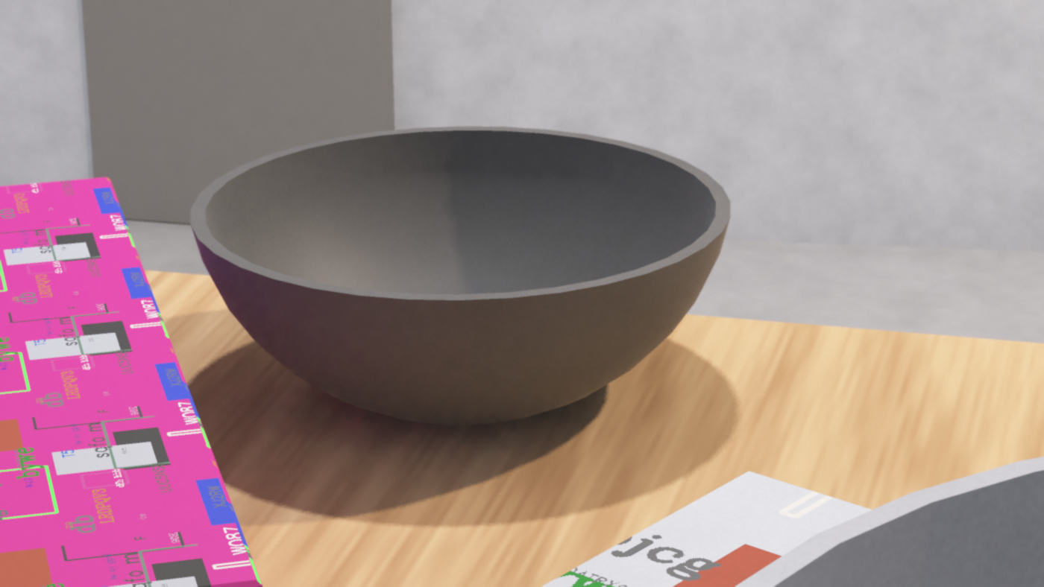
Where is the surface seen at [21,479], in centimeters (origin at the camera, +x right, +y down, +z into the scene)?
(-8.0, 3.0, 43.3)

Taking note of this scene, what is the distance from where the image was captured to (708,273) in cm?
53.5

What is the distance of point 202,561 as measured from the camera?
40.5 centimetres

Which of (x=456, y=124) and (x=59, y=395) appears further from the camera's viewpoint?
(x=456, y=124)

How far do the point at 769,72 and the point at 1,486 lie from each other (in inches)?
98.53

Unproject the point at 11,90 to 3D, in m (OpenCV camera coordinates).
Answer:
(-0.571, -0.227, 3.021)

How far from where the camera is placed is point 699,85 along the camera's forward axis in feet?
9.547

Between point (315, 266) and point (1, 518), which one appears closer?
point (1, 518)

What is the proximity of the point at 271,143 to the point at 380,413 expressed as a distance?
7.999ft

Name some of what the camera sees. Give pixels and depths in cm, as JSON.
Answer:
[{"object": "bowl", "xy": [461, 243], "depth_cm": 59.7}]

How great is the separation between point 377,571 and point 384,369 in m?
0.048

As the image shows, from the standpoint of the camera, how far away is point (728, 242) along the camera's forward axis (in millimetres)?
2959

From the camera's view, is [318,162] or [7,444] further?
[318,162]

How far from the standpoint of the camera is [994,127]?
2.882 m

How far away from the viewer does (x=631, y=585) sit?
15.69 inches

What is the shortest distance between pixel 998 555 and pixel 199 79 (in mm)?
2714

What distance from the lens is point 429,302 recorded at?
0.499 m

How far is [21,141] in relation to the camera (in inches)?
119.72
